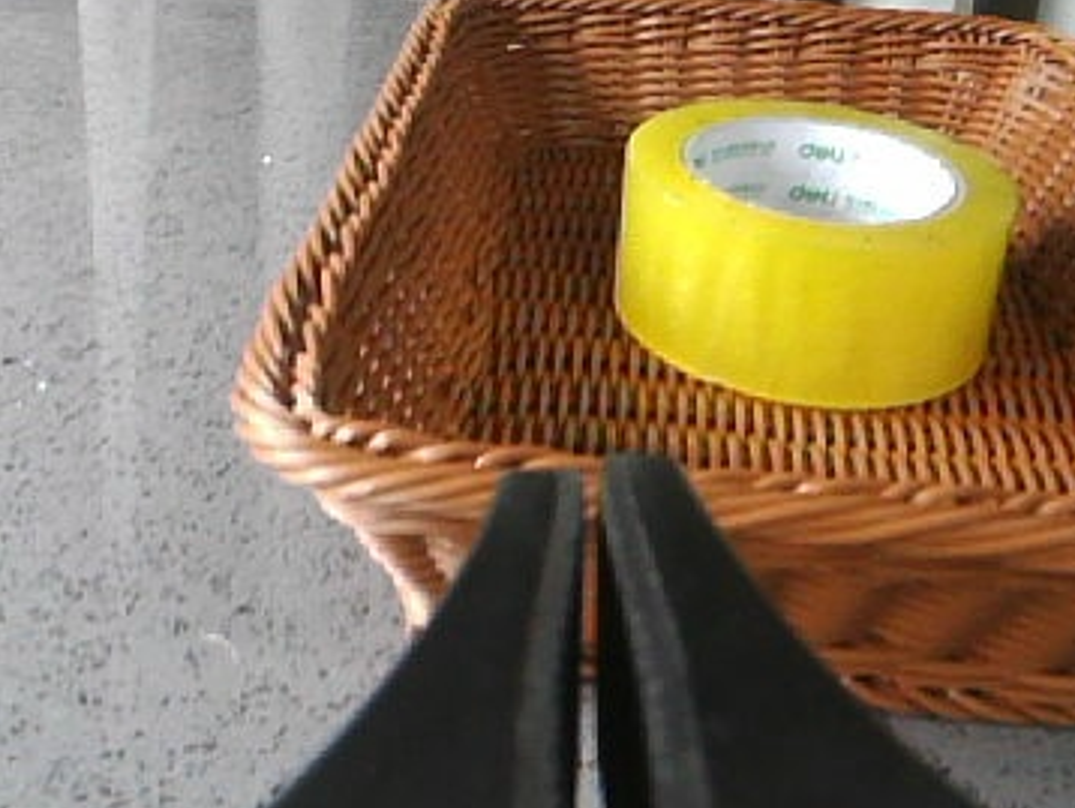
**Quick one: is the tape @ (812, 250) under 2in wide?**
no

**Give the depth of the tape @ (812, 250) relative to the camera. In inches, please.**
approximately 15.0in

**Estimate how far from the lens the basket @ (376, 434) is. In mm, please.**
approximately 268mm

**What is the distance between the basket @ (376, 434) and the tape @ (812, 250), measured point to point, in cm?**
approximately 15.0cm

